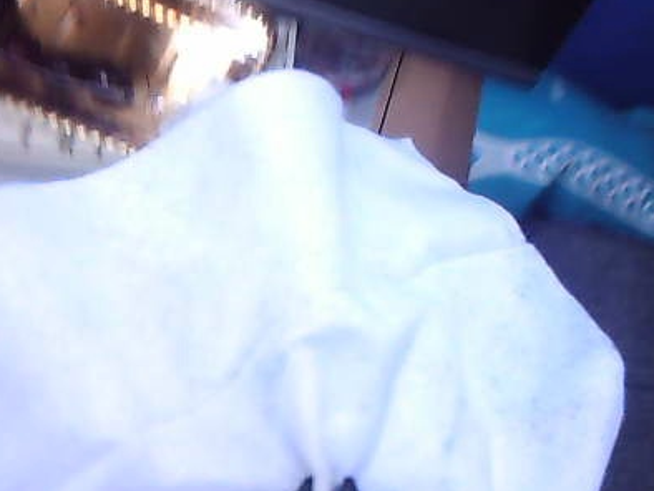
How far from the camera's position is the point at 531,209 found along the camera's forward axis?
0.516 m

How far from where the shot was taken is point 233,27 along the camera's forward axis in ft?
1.824

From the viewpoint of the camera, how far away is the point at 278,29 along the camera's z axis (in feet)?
1.833

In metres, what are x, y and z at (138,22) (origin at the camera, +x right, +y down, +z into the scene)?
(-0.135, -0.161, 0.550)

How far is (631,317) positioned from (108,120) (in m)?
0.368

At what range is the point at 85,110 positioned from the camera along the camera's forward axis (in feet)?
1.729

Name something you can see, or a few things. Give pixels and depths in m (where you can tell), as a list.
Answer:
- wet wipes [274,344]
- gold tray [55,29]: 0.545 m

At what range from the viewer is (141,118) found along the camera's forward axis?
529 mm

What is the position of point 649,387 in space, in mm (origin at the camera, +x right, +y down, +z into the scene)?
(194, 86, 447)

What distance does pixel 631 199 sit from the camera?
51.9 centimetres

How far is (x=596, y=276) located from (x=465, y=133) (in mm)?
171

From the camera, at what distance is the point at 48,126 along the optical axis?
52.7 centimetres

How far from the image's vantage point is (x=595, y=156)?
0.529 meters

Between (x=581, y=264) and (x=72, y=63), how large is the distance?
0.371 m
